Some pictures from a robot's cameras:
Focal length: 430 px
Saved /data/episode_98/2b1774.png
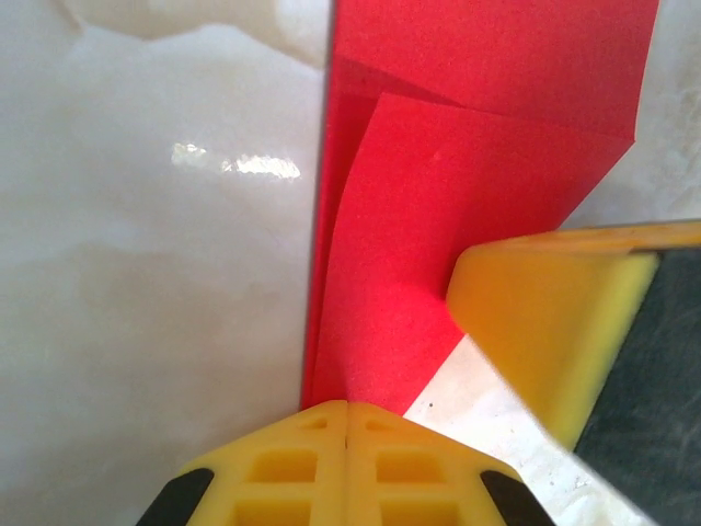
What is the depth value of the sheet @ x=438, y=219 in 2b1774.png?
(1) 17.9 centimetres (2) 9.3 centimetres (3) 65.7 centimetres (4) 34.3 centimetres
(2) 9.3 centimetres
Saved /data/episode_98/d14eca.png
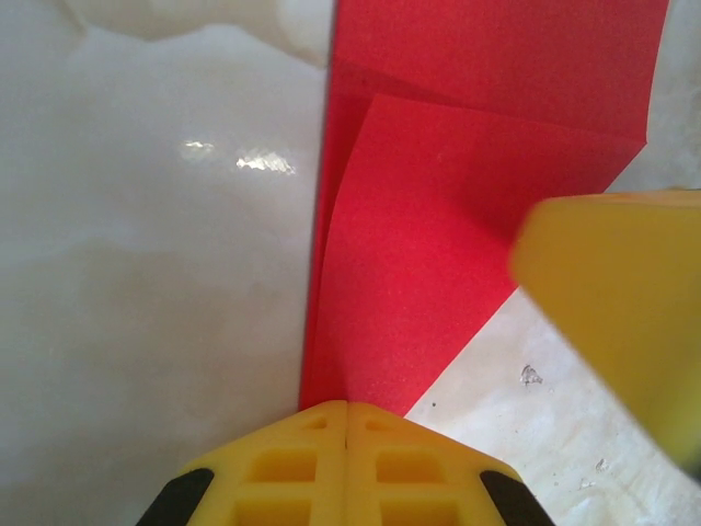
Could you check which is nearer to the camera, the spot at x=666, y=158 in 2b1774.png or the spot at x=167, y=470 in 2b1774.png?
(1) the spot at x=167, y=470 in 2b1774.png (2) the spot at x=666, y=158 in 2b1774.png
(1) the spot at x=167, y=470 in 2b1774.png
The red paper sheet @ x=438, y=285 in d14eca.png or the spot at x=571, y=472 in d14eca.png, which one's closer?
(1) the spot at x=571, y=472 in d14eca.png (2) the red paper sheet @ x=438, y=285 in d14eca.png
(2) the red paper sheet @ x=438, y=285 in d14eca.png
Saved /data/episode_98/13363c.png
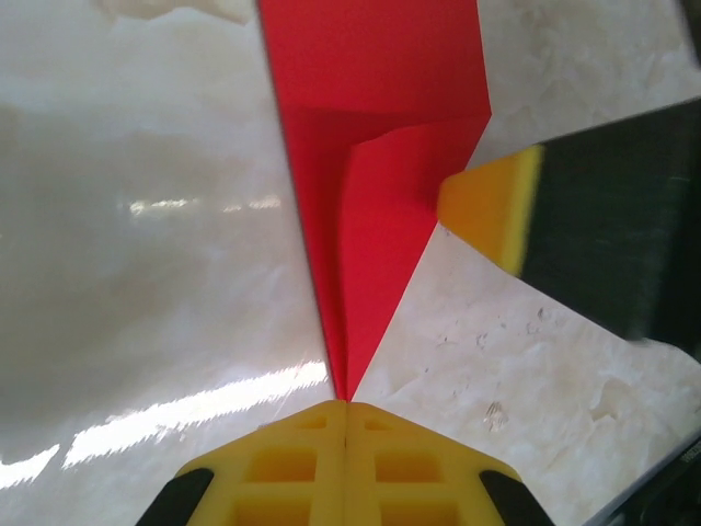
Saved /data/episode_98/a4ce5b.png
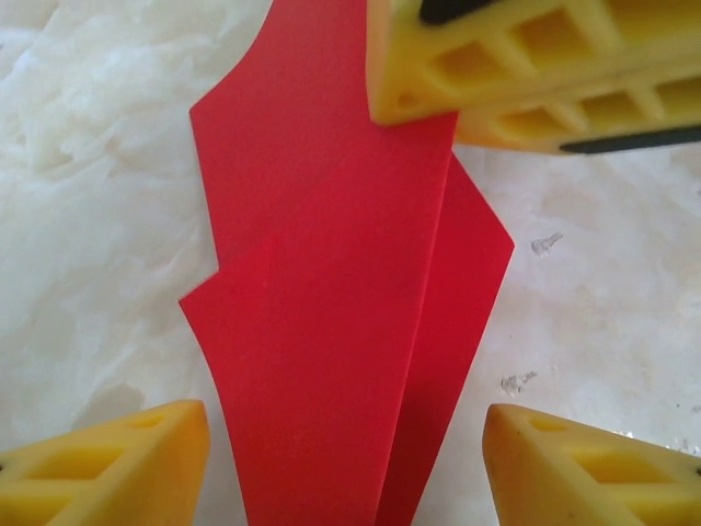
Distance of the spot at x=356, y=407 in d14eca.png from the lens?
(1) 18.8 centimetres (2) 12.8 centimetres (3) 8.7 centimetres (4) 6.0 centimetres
(3) 8.7 centimetres
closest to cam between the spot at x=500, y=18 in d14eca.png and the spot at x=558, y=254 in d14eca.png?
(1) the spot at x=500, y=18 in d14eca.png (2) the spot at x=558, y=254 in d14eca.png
(2) the spot at x=558, y=254 in d14eca.png
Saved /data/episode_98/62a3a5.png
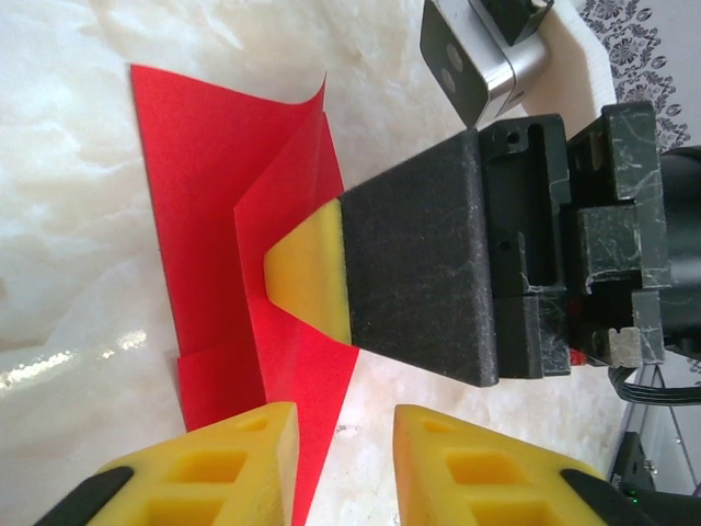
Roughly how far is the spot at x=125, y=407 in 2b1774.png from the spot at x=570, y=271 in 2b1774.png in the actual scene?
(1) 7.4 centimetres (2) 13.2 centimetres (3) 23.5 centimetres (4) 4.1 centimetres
(1) 7.4 centimetres
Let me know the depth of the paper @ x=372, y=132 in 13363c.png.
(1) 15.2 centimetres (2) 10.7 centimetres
(1) 15.2 centimetres
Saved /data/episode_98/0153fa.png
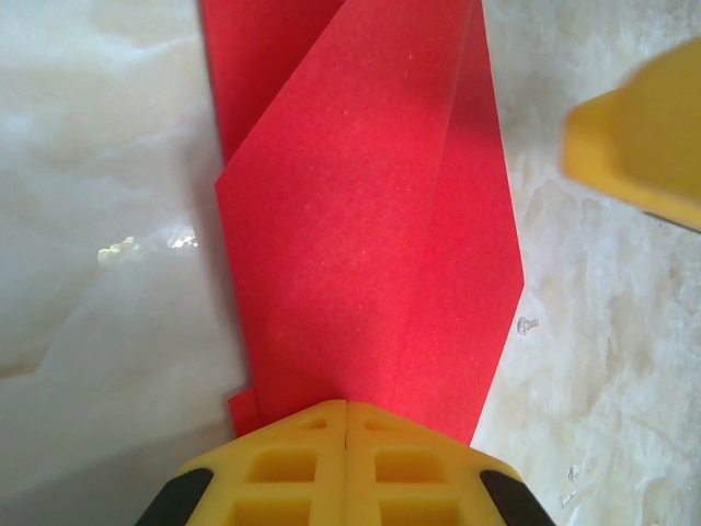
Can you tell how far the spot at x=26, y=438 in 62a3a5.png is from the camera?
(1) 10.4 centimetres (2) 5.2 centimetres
(1) 10.4 centimetres
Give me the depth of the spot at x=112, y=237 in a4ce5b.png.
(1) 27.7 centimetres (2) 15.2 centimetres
(2) 15.2 centimetres
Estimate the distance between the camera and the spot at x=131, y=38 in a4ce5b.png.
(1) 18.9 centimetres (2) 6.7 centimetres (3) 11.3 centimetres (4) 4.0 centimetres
(1) 18.9 centimetres
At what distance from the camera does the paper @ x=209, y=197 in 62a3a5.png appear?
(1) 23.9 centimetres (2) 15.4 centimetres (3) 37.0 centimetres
(2) 15.4 centimetres
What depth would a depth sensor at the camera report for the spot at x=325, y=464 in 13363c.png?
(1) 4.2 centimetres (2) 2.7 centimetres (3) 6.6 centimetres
(3) 6.6 centimetres
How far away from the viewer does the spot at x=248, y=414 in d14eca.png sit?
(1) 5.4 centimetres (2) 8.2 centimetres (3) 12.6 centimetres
(2) 8.2 centimetres
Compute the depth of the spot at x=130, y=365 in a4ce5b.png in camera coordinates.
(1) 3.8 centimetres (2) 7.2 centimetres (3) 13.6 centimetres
(3) 13.6 centimetres
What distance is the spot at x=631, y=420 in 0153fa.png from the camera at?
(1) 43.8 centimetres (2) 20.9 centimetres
(2) 20.9 centimetres
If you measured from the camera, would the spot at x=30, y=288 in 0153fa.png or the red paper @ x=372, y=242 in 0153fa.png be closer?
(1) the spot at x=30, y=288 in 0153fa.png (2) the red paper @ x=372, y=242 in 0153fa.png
(1) the spot at x=30, y=288 in 0153fa.png
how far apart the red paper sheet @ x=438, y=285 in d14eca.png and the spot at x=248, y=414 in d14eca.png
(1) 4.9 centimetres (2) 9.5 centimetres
(1) 4.9 centimetres
